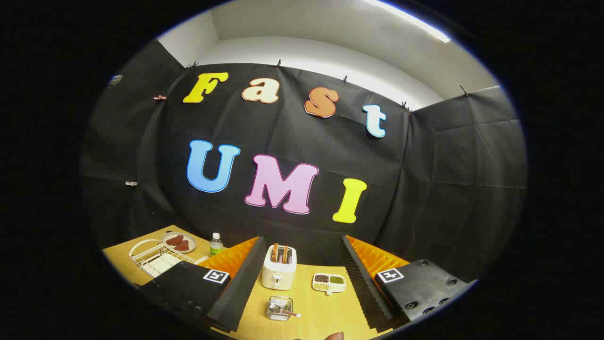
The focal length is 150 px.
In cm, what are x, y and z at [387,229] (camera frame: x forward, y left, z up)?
(87.8, -54.8, -40.8)

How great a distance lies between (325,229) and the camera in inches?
32.91

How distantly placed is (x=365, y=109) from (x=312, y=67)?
517 millimetres

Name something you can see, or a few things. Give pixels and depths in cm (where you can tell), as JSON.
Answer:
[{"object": "yellow wooden worktop", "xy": [311, 311]}, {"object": "white plate", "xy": [188, 239], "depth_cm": 55.8}]

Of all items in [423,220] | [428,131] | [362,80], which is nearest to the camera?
[423,220]

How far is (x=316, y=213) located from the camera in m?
0.83

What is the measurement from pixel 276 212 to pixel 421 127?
1170mm

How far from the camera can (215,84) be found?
729mm

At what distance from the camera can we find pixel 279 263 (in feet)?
1.50

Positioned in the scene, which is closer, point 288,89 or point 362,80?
point 288,89

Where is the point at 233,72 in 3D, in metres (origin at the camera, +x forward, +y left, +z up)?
(0.747, 0.509, 0.836)

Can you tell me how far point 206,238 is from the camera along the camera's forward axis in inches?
27.87

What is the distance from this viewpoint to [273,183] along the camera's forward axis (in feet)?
2.58

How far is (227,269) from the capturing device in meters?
0.07

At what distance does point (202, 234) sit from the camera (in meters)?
0.70

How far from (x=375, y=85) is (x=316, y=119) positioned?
65.2 cm

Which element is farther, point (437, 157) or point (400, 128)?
point (400, 128)

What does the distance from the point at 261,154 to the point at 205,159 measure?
1.073ft
